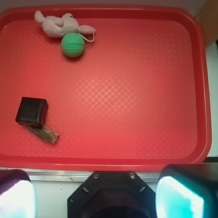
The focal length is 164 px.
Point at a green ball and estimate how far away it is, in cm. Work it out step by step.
Pixel: (73, 44)
Endpoints: (73, 32), (73, 57)
Apparent span = 57 - 32 = 25 px
Real span ≈ 4.4 cm
Depth = focal length × real span / apparent span = 164 × 4.4 / 25 = 28.9 cm
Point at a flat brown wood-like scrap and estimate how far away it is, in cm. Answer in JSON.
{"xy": [45, 132], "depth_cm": 28.5}
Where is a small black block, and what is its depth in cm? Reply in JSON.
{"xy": [32, 111], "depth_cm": 27.2}
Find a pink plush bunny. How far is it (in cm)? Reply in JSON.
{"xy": [60, 23], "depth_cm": 29.0}
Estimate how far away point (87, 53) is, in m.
0.31
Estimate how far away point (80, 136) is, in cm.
29.4
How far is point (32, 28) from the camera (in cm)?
31.8
